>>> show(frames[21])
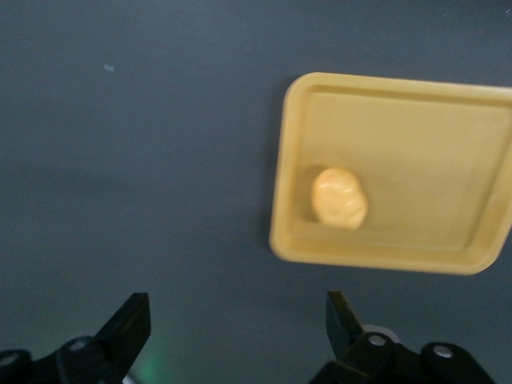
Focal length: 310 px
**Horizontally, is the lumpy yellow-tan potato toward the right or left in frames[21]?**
right

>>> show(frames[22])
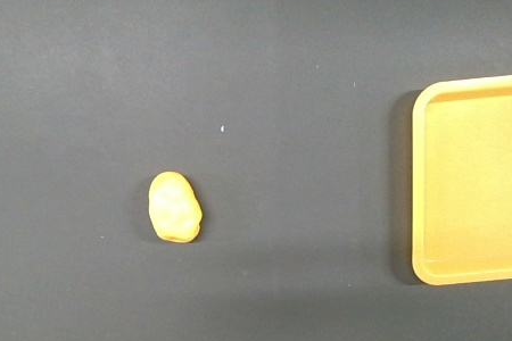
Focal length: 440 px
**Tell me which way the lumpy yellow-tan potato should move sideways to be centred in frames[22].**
right

